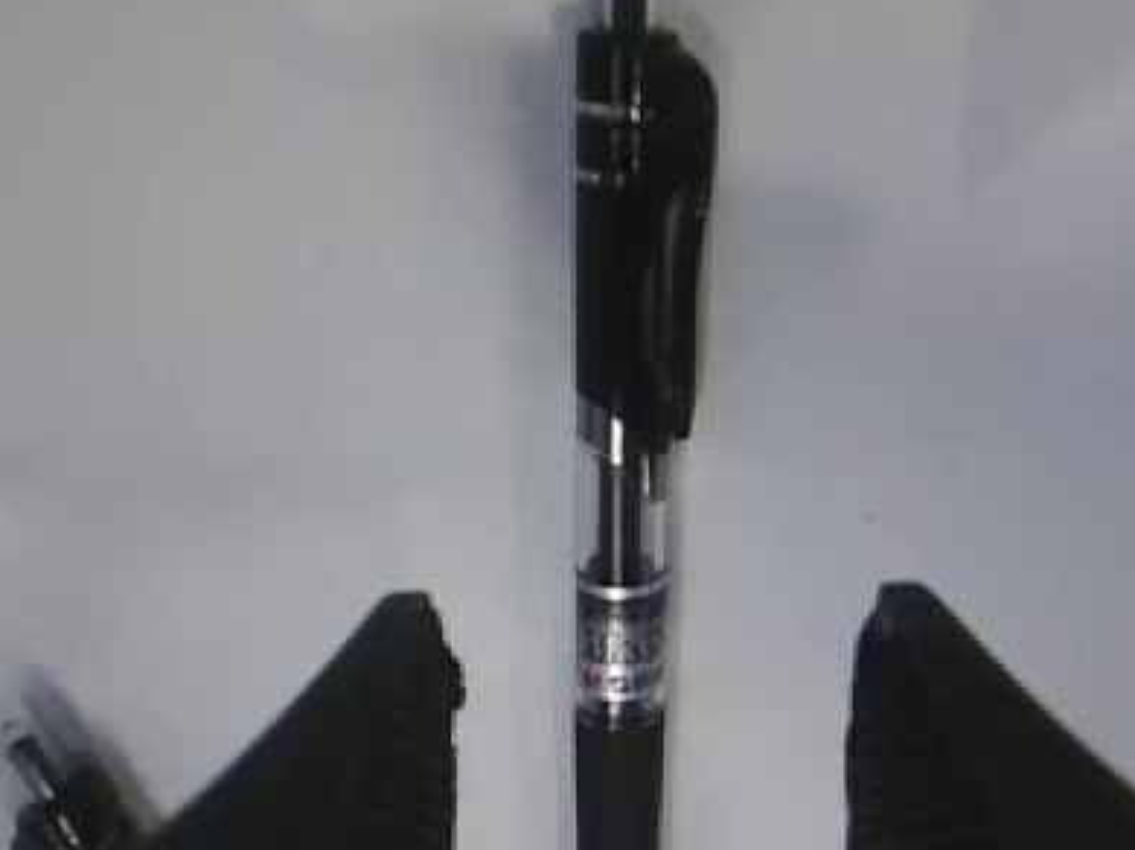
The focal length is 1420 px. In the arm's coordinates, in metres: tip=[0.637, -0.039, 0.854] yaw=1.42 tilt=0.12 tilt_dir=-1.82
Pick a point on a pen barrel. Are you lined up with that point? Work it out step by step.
Pen barrel: pixel (621, 755)
Spot straight below the gripper: (683, 375)
Offset right in the picture ≈ -0.007 m
Offset up in the picture ≈ -0.050 m
Picture right, in the arm's axes = (cos(yaw), sin(yaw)) = (cos(1.42), sin(1.42)) = (0.150, 0.989)
Picture up, in the arm's axes = (-sin(yaw), cos(yaw)) = (-0.989, 0.150)
Move = offset right × picture right + offset up × picture up = -0.007 × (0.150, 0.989) + (-0.050) × (-0.989, 0.150) = (0.048, -0.014) m
Target = tip + move = (0.637, -0.039) + (0.048, -0.014) = (0.685, -0.053) m
Length of the move = √(0.048² + (-0.014)²) = 0.050 m
Lined up (within 0.02 m)? 0.050 ≥ 0.02, so no
